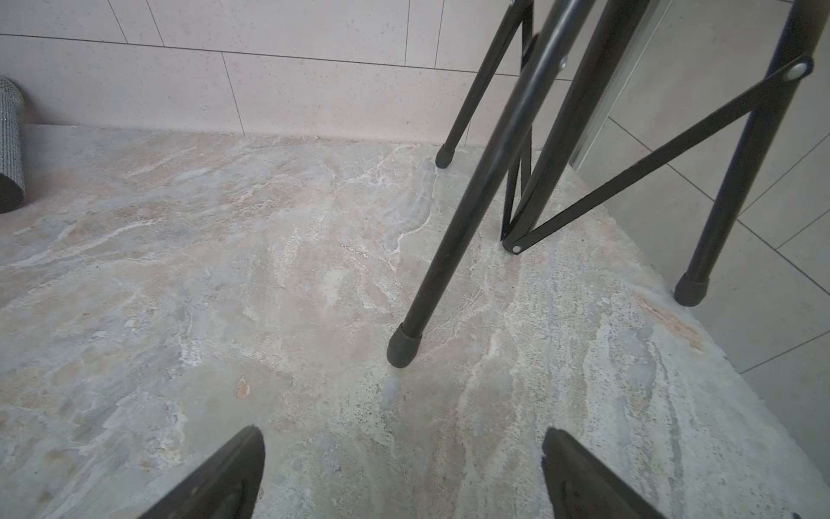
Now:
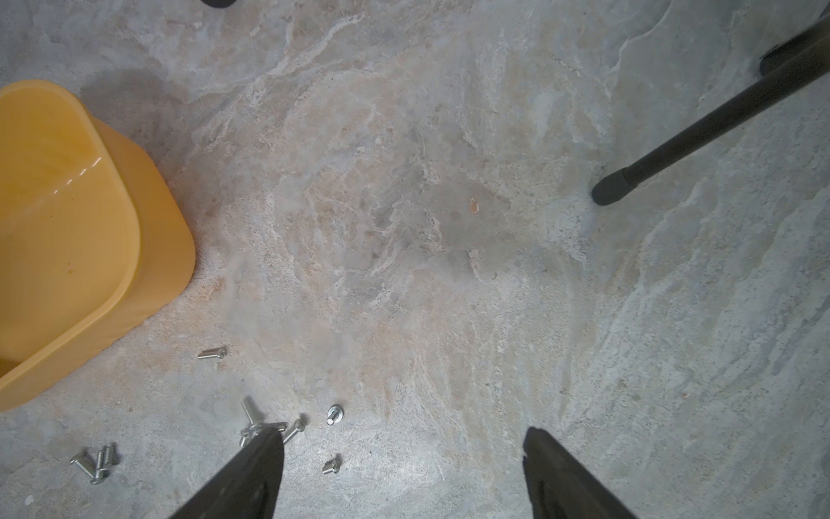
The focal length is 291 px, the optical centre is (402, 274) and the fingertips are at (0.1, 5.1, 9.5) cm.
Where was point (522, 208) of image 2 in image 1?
[308, 383]
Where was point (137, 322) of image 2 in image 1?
out of view
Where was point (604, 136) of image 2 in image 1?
[395, 301]
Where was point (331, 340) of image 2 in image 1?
out of view
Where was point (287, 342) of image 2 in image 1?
out of view
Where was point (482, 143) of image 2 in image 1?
[264, 316]
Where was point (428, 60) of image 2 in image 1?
[218, 249]
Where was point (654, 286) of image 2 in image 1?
[487, 465]
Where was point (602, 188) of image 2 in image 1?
[391, 346]
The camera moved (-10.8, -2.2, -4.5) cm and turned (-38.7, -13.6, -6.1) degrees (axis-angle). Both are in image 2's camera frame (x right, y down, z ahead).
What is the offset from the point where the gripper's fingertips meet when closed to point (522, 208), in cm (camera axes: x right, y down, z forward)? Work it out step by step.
In image 1: (308, 383)
Lens distortion: small
Without the rotation = (308, 383) rotated by (38.7, 13.6, 6.1) degrees = (383, 171)
Disparity in x = 383 - 522 = -139 px
Pixels from centre = 383 - 402 = -19 px
Depth = (focal length * move right - pixels from centre * move ahead) / disparity = (291 * (-10.8) - (-19) * (-4.5)) / (-139) = (-3142.8 - 85.5) / (-139) = -3228.3 / (-139) = 23.2 cm
Right of the camera ≈ 9.6 cm
Down from the camera ≈ -4.9 cm
Offset = (right, down, depth) - fingertips = (9.6, -4.9, 23.2) - (0.1, 5.1, 9.5) = (9.5, -10.0, 13.7) cm
Is that point where the fingertips would close? no
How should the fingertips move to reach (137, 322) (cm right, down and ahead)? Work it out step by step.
In image 1: out of view, so can't triangulate
Depth ≈ 23.2 cm
Right of the camera ≈ -21.2 cm
Down from the camera ≈ 3.6 cm
Offset = (right, down, depth) - fingertips = (-21.2, 3.6, 23.2) - (0.1, 5.1, 9.5) = (-21.3, -1.5, 13.7) cm
Is that point where the fingertips would close? no
